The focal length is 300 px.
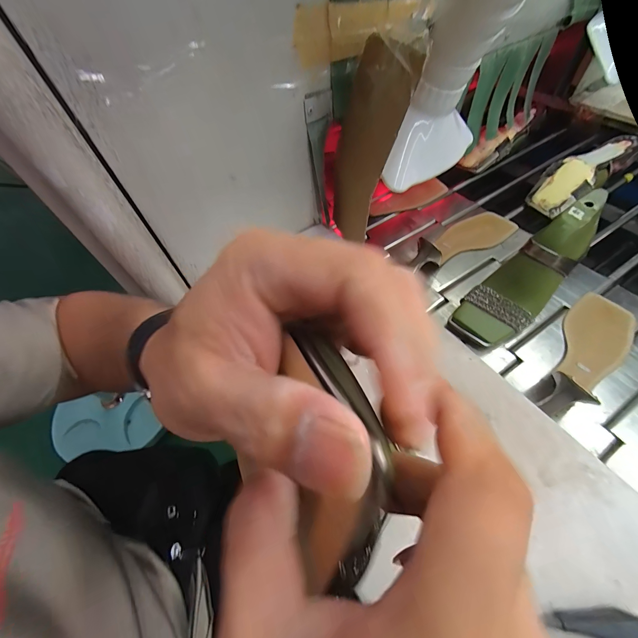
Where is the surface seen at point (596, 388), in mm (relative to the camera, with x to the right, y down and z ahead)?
(346, 86, 371)

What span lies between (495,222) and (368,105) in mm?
344

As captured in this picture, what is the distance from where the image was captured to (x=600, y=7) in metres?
0.515

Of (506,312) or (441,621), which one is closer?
(441,621)

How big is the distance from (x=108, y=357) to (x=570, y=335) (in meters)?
0.559

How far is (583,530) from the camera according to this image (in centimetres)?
25.9

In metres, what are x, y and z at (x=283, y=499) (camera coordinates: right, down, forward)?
(-0.012, 0.060, 0.099)

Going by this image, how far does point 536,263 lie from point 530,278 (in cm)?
2.1

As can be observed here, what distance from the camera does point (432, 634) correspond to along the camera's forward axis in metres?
0.066

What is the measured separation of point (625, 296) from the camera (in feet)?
1.448

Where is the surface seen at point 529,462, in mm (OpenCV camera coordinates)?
(203, 138, 287)

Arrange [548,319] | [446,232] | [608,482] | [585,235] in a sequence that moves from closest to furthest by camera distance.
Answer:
[608,482]
[585,235]
[548,319]
[446,232]

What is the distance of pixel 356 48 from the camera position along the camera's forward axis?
35.6 cm

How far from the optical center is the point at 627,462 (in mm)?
330

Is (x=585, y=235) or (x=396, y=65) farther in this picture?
(x=585, y=235)

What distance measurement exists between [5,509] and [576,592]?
16.47 inches

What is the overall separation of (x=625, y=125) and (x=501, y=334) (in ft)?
2.142

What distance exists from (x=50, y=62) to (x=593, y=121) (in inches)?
38.04

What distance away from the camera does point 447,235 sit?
1.768 ft

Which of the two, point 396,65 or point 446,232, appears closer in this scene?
point 396,65

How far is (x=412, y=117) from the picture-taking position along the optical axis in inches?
15.23

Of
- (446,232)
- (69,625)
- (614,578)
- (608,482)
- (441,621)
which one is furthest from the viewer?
(446,232)

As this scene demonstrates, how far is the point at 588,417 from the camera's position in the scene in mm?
359
